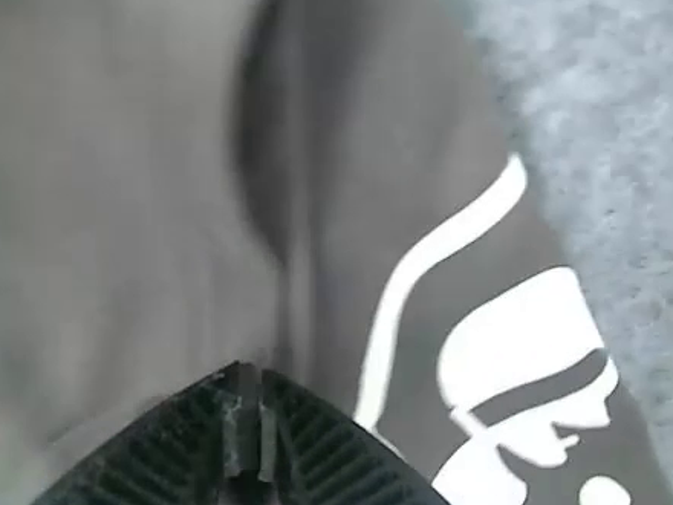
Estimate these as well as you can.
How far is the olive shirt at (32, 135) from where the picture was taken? 120 millimetres
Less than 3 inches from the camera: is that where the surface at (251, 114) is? nope
